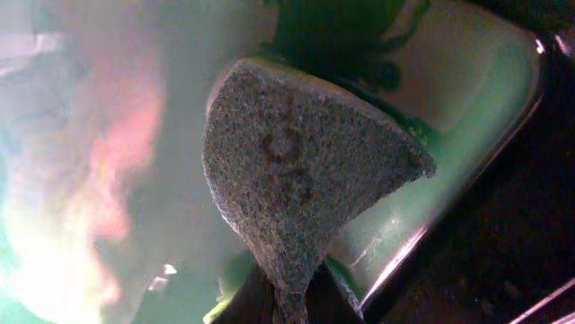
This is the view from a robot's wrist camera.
> Please tell me the depth of the surface at (96, 58) as seen from the camera.
about 8.4 centimeters
> Does the grey sponge located at (296, 171) fall at a range of less than 3 centimeters from the camera?
nope
> Looking at this photo, what's the depth of the surface at (318, 272)?
about 7.5 centimeters
> What's the depth to the surface at (488, 157)?
about 8.5 centimeters
> Estimate the real-world distance between the grey sponge located at (296, 171) and the surface at (488, 157).
about 5.7 centimeters
